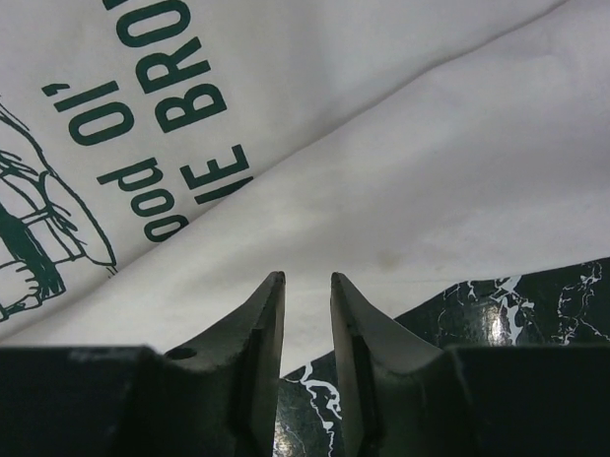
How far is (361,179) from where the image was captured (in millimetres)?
193

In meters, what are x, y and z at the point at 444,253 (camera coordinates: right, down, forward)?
(0.077, 0.014, 0.212)

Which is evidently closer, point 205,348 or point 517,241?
point 205,348

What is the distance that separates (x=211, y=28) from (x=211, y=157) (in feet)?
0.181

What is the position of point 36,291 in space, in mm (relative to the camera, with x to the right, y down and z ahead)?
(-141, 33, 202)

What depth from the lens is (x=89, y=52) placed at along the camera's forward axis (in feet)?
0.539

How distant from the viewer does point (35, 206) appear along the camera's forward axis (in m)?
0.186

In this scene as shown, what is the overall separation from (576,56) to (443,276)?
125mm

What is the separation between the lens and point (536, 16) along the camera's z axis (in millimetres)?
171

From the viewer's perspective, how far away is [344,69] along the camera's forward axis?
174mm

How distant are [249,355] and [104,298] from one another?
0.507ft

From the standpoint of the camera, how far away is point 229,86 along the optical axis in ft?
0.567

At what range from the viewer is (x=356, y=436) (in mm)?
80

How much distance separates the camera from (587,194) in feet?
0.671

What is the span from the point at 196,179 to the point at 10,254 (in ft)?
0.335

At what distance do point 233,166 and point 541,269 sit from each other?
18.3cm

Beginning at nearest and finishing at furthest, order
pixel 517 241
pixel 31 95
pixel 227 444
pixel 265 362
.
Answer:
pixel 227 444
pixel 265 362
pixel 31 95
pixel 517 241

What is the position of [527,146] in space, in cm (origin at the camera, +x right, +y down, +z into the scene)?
(11.3, -4.2, 19.3)

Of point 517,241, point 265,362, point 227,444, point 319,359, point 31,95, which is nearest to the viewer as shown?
point 227,444

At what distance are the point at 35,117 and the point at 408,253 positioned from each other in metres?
0.191

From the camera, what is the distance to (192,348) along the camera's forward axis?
79mm

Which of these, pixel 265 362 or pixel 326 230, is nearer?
pixel 265 362

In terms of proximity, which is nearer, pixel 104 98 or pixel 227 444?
pixel 227 444
